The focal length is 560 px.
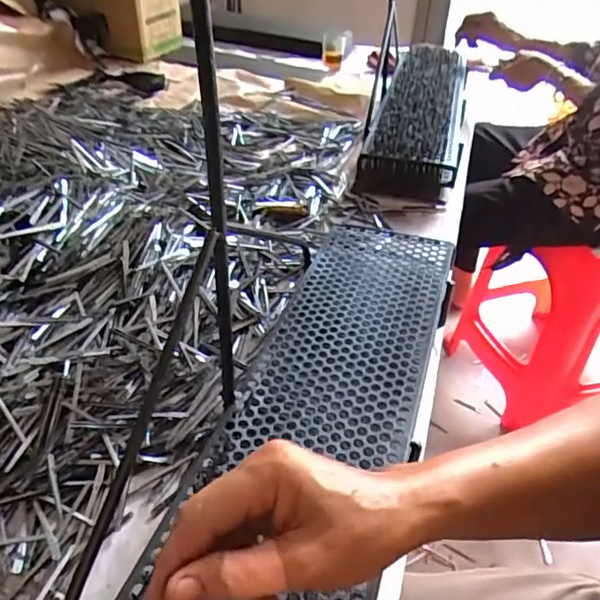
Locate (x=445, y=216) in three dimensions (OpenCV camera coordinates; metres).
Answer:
(0.222, -0.128, 0.855)

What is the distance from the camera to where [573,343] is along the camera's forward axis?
46.86 inches

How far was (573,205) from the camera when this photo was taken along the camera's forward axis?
1.034 meters

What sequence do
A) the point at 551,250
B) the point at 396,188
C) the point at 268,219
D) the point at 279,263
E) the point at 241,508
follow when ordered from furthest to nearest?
the point at 551,250, the point at 396,188, the point at 268,219, the point at 279,263, the point at 241,508

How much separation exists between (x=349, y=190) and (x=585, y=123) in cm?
44.9

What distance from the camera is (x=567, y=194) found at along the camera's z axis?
1038 mm

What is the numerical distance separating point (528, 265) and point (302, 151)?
79.4cm

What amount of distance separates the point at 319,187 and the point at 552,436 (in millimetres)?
609

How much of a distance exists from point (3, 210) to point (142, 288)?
0.160 meters

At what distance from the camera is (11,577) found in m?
0.391

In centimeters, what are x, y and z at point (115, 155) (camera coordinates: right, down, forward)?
(-25.8, -20.2, 78.3)

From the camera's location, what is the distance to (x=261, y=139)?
3.362 feet

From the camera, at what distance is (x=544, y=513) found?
0.320 m

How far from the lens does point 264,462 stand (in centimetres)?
25.9

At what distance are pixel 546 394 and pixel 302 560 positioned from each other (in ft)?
3.731

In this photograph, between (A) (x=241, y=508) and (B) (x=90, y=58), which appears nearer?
(A) (x=241, y=508)

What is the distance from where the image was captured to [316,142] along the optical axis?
1.032m

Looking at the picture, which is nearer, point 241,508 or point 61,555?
point 241,508

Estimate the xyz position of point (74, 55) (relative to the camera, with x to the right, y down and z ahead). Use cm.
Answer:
(-53.4, -58.1, 133.0)

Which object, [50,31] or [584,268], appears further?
[50,31]

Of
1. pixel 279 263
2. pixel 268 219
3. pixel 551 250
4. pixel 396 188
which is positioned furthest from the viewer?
pixel 551 250

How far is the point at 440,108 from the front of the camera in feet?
3.357

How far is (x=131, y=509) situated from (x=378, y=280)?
1.042 feet
